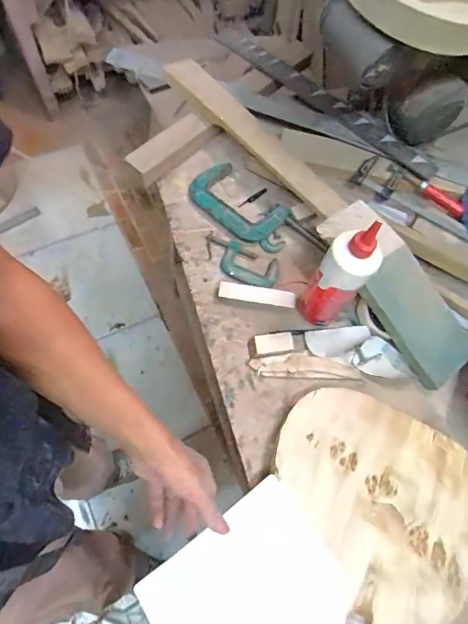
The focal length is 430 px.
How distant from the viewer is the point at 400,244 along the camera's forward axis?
0.674 metres

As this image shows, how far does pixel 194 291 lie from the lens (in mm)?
685

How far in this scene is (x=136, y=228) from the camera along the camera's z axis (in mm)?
1504

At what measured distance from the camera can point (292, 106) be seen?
0.829m

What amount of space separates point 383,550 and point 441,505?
9.9 centimetres

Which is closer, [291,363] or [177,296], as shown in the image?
[291,363]

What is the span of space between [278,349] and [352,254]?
0.629ft

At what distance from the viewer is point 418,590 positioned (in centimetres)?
50.4

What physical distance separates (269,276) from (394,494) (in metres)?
0.359

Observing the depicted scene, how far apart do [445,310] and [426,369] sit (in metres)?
0.102

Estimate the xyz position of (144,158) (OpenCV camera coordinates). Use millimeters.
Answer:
(-149, -256, 716)

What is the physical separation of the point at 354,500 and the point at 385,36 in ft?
1.950

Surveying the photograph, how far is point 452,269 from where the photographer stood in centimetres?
72.0

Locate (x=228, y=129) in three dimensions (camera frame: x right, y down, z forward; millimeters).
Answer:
(-9, -312, 738)

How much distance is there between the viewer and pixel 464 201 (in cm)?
77.3

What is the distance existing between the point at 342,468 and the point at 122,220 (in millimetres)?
1220

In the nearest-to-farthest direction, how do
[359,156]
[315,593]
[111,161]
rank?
[315,593], [359,156], [111,161]

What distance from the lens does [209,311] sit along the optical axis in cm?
67.6

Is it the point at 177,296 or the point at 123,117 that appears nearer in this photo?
the point at 177,296

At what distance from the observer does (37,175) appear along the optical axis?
1497 mm

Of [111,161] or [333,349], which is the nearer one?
[333,349]

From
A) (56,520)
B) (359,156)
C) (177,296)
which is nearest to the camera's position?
(56,520)

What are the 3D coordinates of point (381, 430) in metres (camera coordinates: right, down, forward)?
(0.200, 0.161, 0.585)
